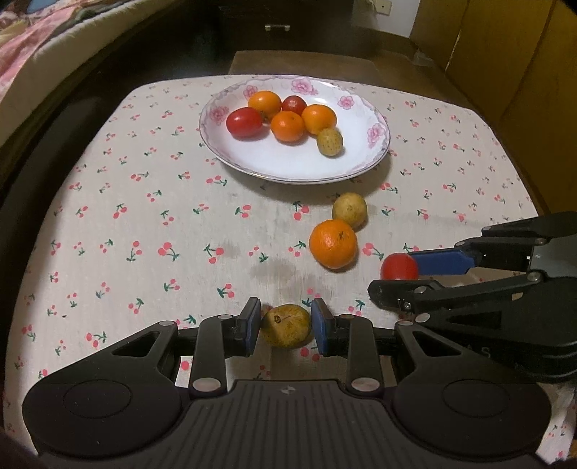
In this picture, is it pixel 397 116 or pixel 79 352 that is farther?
pixel 397 116

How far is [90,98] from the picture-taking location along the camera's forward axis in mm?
269

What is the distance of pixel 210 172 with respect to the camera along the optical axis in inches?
9.29

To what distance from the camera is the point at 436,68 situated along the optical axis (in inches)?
35.73

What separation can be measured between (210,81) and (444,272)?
14.76 inches

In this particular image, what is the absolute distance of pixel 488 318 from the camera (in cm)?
8.4

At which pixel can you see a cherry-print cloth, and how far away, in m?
(144, 217), 0.208 m

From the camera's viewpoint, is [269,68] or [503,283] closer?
[503,283]

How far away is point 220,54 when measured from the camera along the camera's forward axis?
34.26 inches

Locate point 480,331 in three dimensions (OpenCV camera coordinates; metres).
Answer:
(0.075, 0.034, 0.080)

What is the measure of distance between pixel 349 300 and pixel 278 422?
0.15 metres

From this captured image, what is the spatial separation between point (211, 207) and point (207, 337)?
0.15 m

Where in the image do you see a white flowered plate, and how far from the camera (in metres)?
(285, 162), 0.242 metres

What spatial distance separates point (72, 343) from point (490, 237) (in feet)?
1.01

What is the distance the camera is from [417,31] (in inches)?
37.70

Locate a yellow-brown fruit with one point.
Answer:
(285, 325)

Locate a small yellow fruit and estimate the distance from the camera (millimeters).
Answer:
(329, 141), 234 millimeters

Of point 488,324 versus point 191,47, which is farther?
point 191,47

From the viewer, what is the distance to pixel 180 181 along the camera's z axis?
9.02 inches

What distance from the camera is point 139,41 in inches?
14.47

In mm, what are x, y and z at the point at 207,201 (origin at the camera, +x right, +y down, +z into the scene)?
(-68, -35, 220)
